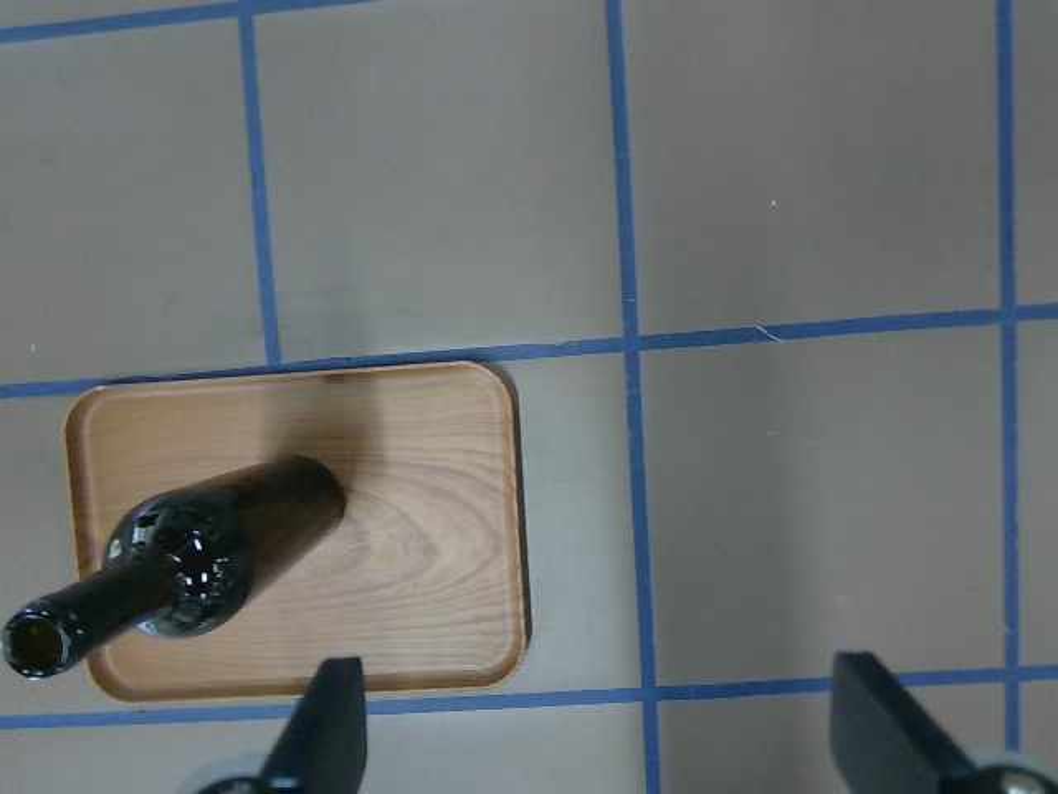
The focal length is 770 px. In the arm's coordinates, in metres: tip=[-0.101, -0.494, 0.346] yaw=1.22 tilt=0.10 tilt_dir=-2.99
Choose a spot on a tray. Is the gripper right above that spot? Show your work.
Tray: at (414, 588)
Where the gripper would land: (583, 473)
Error right in the picture: about -0.118 m
Error up in the picture: about -0.078 m
Picture right, in the arm's axes = (cos(yaw), sin(yaw)) = (cos(1.22), sin(1.22)) = (0.344, 0.939)
Picture up, in the arm's axes = (-sin(yaw), cos(yaw)) = (-0.939, 0.344)
Move = error right * picture right + error up * picture up = -0.118 * (0.344, 0.939) + (-0.078) * (-0.939, 0.344) = (0.033, -0.138) m
New position = tip + move = (-0.101, -0.494) + (0.033, -0.138) = (-0.068, -0.632) m
Distance to move = sqrt(0.033^2 + (-0.138)^2) = 0.142 m
Lined up (within 0.02 m)? 0.142 >= 0.02, so no
